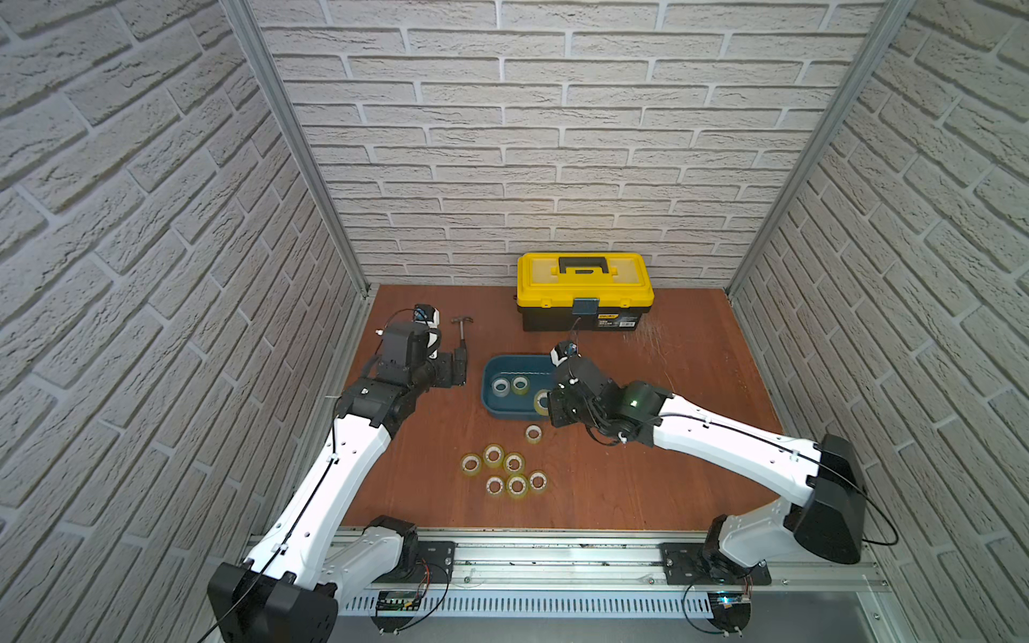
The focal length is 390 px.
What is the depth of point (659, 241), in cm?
113.7
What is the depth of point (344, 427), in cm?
48.6
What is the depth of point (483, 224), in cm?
109.8
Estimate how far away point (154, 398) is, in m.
0.57
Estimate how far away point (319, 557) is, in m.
0.41
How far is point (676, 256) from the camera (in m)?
1.18
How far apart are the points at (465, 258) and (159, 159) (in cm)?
70.9
